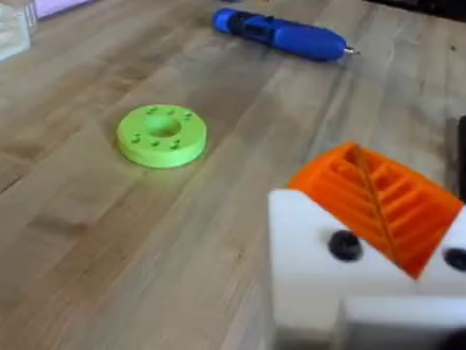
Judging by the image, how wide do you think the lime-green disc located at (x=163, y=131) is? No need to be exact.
9 centimetres.

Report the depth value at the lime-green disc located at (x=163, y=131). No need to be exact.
47 centimetres.

